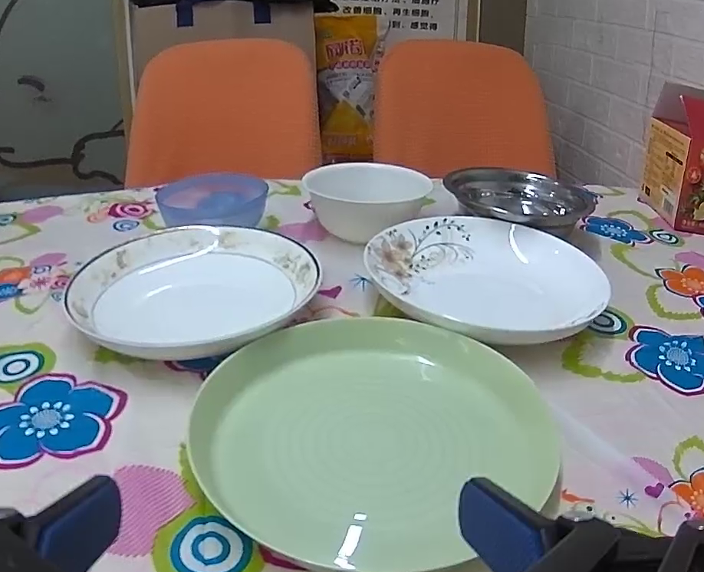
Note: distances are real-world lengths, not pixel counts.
- Point (337,127) and point (316,133): distance?
- About 38.5 centimetres
- Point (442,405) and point (160,469): distance?
- About 15.6 centimetres
- Point (180,559) and point (484,440): distance?
- About 16.4 centimetres
- How far is point (337,127) from me, looking through this camera?
- About 140.0 centimetres
- Depth-wise, which is further back, point (442,405) or point (316,133)?
- Point (316,133)
- Distance from camera to point (392,431): does it exceed 61 centimetres? Reply YES or NO.
- NO
- Camera-wise, point (484,440) or point (180,559), which is closer?
- Point (180,559)
